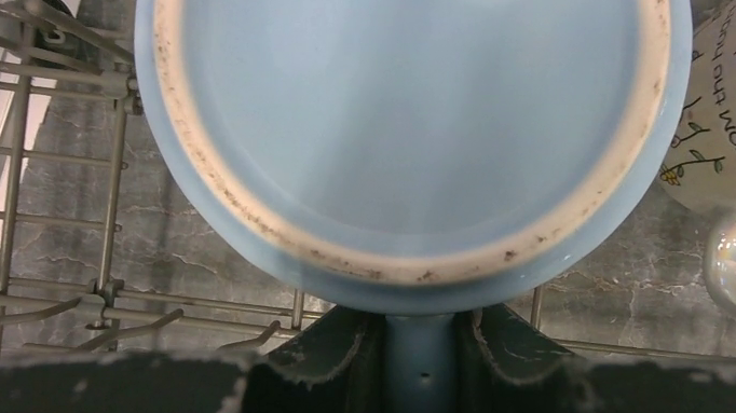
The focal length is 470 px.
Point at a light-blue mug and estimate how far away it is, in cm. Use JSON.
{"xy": [406, 110], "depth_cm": 8.3}
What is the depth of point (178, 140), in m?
0.082
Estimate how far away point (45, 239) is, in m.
0.241
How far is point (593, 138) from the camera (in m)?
0.080
